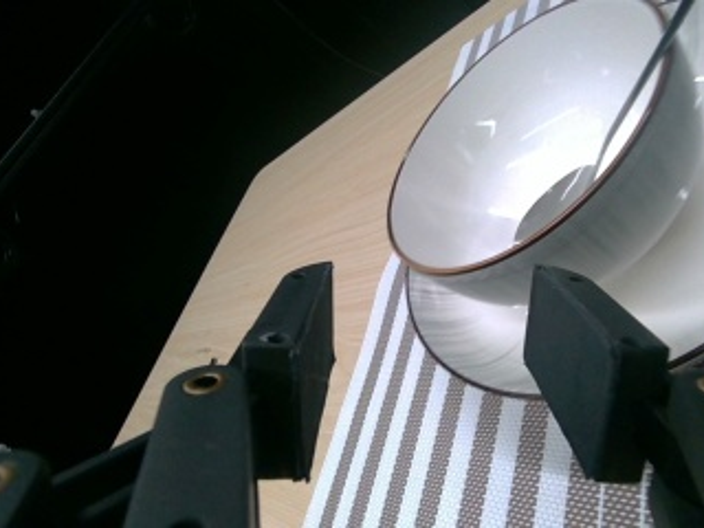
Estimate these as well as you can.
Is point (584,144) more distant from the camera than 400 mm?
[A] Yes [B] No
[B] No
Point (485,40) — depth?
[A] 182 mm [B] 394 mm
[B] 394 mm
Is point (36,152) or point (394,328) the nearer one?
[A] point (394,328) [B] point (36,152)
[A] point (394,328)
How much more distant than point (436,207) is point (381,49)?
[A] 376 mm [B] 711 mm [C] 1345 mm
[C] 1345 mm
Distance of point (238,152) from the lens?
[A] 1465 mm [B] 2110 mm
[A] 1465 mm
